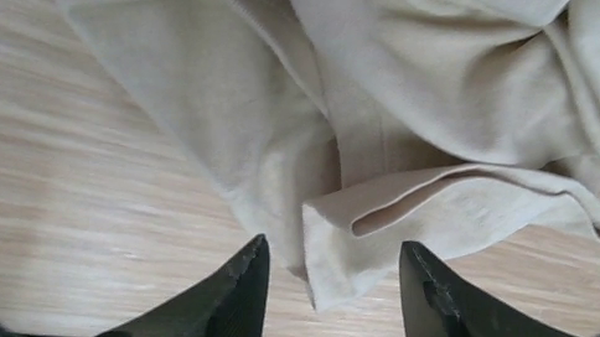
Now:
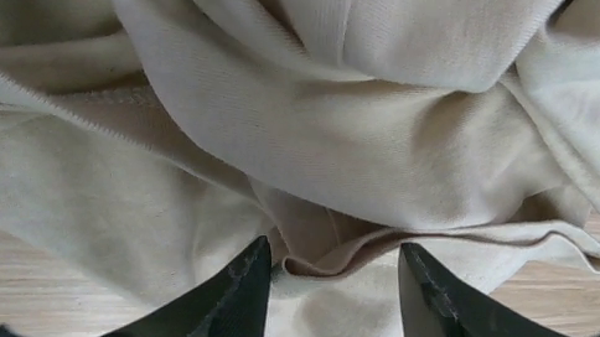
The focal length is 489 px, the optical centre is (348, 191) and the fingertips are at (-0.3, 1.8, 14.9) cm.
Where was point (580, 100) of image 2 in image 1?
out of view
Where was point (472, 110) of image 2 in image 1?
[519, 62]
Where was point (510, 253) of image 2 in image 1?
[529, 197]
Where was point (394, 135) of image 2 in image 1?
[450, 72]
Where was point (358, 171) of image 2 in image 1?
[418, 92]
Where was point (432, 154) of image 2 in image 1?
[479, 93]
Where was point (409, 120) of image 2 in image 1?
[464, 62]
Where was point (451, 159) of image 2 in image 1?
[495, 99]
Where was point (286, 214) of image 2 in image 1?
[347, 128]
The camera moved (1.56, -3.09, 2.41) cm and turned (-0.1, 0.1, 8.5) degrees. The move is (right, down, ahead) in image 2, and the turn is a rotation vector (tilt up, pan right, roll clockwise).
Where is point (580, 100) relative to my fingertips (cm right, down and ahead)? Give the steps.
Same point in image 1: out of view, so can't triangulate
Depth by eye: about 13.5 cm
Right of the camera = (x - centre x) * depth / focal length = (580 - 348) * 13.5 / 489 = 6.4 cm
Down from the camera = (y - centre y) * depth / focal length = (100 - 191) * 13.5 / 489 = -2.5 cm
From the fingertips = (right, down, depth) - fingertips = (6.4, -2.5, 13.5) - (-0.3, 1.8, 14.9) = (6.7, -4.3, -1.4) cm
If I closed now, would that point be between the fingertips? no
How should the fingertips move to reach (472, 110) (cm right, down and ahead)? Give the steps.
Same point in image 1: (519, 62)
Lens distortion: small
With the camera's turn undone = (519, 62) rotated by (0.1, -0.1, -8.5) degrees = (497, 37)
Disparity in y = 37 - 110 = -73 px
Pixels from centre = 37 - 191 = -154 px
Depth = (focal length * move down - pixels from centre * move ahead) / disparity = (489 * (-3.09) - (-154) * 2.41) / (-73) = (-1511.01 - (-371.14)) / (-73) = -1139.87 / (-73) = 15.6 cm
Right of the camera = (x - centre x) * depth / focal length = (472 - 348) * 15.6 / 489 = 4.0 cm
Down from the camera = (y - centre y) * depth / focal length = (110 - 191) * 15.6 / 489 = -2.6 cm
From the fingertips = (right, down, depth) - fingertips = (4.0, -2.6, 15.6) - (-0.3, 1.8, 14.9) = (4.3, -4.4, 0.7) cm
If I closed now, would that point be between the fingertips? no
